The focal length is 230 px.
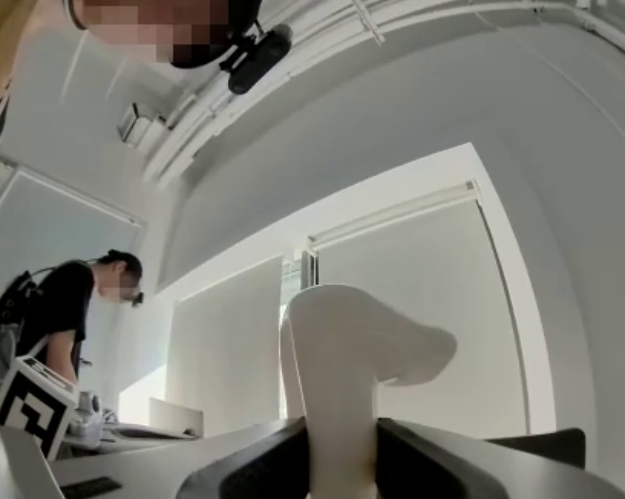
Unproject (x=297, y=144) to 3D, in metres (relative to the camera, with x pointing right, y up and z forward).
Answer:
(-0.087, 0.577, 1.273)

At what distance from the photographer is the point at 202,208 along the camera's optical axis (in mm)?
1752

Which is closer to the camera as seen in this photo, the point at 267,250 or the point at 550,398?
the point at 550,398

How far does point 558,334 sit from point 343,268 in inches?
29.90

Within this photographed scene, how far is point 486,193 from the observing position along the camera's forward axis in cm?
61.7

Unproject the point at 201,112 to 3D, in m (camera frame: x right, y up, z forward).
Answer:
(-0.801, 0.999, 1.567)

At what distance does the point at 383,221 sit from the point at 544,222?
0.574m

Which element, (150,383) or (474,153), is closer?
(474,153)

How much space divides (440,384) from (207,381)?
118.6 cm

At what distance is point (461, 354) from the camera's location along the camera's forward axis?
1.810ft

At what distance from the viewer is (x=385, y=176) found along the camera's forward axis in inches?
30.92

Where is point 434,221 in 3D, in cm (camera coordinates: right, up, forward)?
(44.8, 12.0, 80.1)

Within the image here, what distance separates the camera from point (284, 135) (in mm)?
1451

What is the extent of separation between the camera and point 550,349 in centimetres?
28.2

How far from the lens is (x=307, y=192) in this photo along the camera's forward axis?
0.979m

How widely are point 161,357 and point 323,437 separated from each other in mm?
2009

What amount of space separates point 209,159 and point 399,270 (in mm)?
2308

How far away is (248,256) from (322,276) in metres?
0.444

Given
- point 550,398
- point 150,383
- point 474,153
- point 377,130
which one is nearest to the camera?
point 550,398

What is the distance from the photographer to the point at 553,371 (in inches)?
10.23

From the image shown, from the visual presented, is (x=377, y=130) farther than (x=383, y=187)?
Yes

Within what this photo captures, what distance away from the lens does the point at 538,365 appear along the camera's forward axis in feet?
1.086

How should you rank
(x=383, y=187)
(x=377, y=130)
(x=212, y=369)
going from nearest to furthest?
(x=383, y=187)
(x=377, y=130)
(x=212, y=369)
